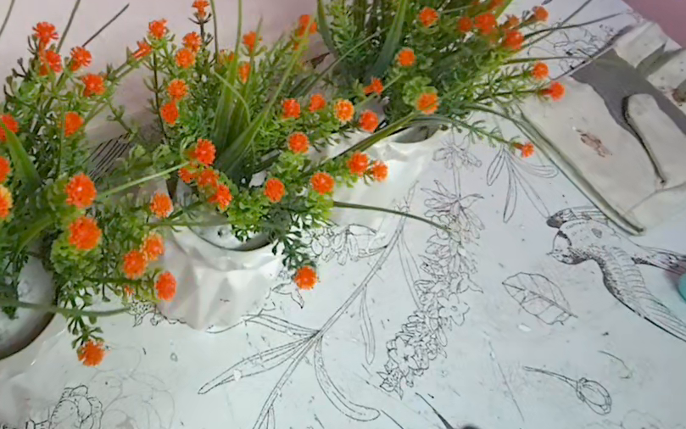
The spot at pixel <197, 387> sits 13 in from the camera.
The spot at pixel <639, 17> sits 27 in from the camera.
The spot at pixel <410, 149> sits 14 in from the camera.
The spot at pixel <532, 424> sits 16 in from the camera.
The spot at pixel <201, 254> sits 11 in from the camera.
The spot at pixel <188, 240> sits 11 in from the camera.
